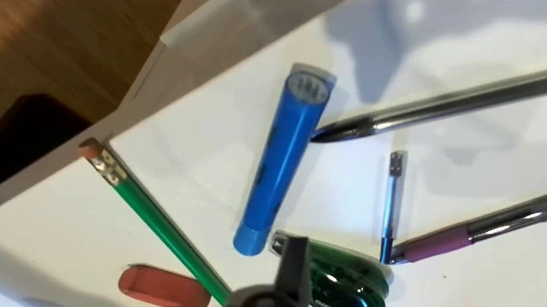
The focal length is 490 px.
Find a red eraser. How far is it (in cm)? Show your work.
Location: (161, 287)
Edges: (120, 276), (210, 301)
Span in pixels = √((210 − 120)² + (301 − 276)²) = 93 px
Real span ≈ 5.9 cm
Depth = focal length × real span / span in pixels = 490 × 5.9 / 93 = 31.1 cm
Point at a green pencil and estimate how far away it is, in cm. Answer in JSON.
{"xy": [172, 233], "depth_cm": 28.2}
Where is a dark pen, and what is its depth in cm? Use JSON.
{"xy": [503, 92], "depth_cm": 18.5}
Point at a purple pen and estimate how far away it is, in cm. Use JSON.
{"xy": [529, 217], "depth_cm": 23.4}
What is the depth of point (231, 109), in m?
0.211
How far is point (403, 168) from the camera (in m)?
0.227
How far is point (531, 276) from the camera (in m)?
0.288
